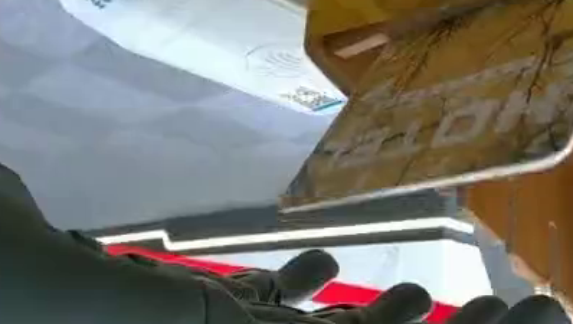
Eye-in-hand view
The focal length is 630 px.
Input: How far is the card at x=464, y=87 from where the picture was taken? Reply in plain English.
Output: Seen from the camera, the card at x=464, y=87 lies at a depth of 9.4 centimeters.
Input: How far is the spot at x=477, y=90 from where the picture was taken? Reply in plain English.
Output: Seen from the camera, the spot at x=477, y=90 lies at a depth of 9.0 centimeters.
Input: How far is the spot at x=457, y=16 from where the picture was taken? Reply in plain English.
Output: Seen from the camera, the spot at x=457, y=16 lies at a depth of 11.6 centimeters.
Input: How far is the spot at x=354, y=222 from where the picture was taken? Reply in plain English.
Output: Seen from the camera, the spot at x=354, y=222 lies at a depth of 369.1 centimeters.
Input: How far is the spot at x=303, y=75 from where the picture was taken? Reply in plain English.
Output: Seen from the camera, the spot at x=303, y=75 lies at a depth of 25.0 centimeters.
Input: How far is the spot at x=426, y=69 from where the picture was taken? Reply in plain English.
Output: Seen from the camera, the spot at x=426, y=69 lies at a depth of 10.8 centimeters.
